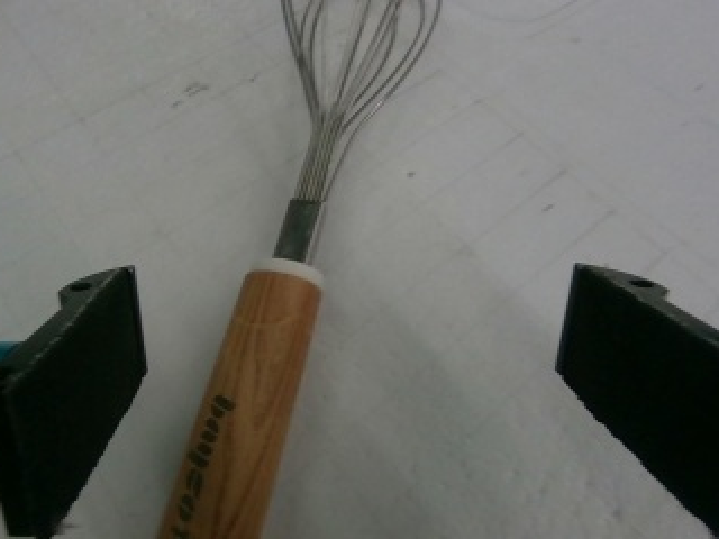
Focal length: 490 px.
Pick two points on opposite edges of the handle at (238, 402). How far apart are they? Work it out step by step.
Physical size ≈ 1.8 cm
Edges: (205, 393), (287, 417)
Apparent size = √((287 − 205)² + (417 − 393)²) = 85 px
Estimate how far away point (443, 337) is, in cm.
13.4
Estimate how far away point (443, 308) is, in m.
0.138
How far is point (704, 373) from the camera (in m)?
0.067
